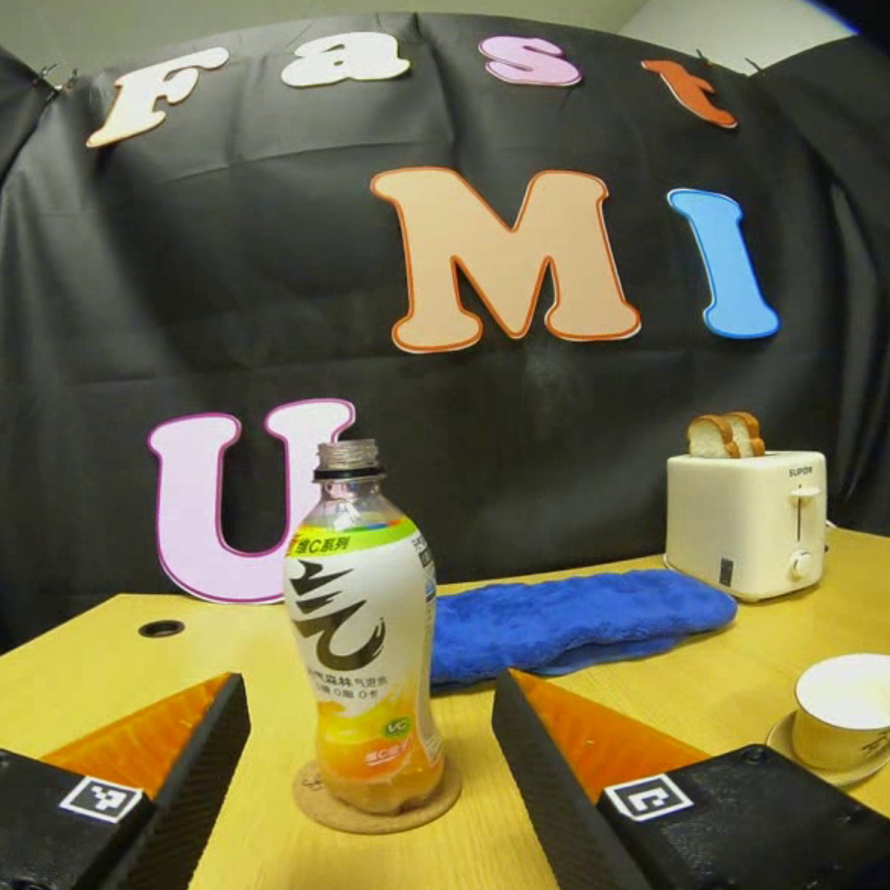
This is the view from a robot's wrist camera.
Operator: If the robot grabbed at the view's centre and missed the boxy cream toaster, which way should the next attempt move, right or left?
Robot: right
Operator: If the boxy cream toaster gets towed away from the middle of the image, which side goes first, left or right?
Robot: right
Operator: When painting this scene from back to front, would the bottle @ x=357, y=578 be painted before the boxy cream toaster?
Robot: no
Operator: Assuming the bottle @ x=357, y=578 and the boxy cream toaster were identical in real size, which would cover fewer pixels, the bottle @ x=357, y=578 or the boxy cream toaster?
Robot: the boxy cream toaster
